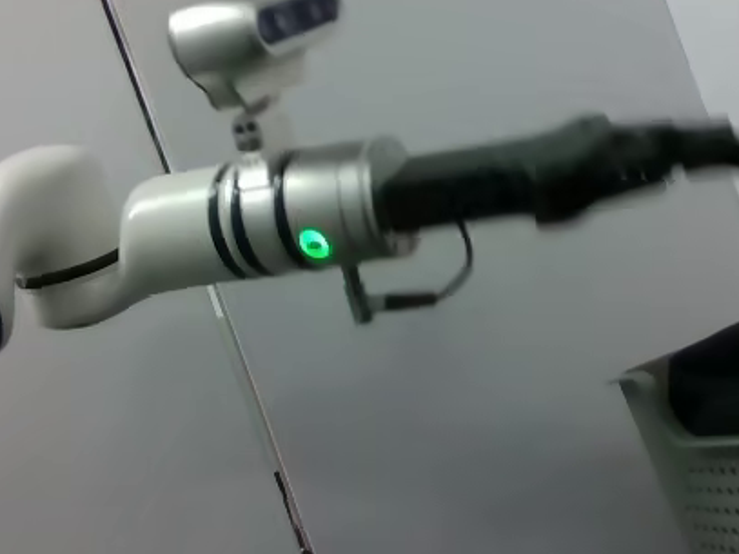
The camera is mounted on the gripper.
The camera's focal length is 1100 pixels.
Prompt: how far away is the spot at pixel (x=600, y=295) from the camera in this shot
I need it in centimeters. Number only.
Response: 75.5

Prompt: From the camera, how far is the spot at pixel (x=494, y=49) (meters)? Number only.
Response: 0.764

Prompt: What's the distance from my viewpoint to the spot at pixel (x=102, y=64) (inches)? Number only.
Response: 27.7

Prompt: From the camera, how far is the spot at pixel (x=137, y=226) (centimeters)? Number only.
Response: 48.5

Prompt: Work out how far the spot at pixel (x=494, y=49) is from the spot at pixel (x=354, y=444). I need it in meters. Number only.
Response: 0.289

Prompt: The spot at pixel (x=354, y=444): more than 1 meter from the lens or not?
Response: no

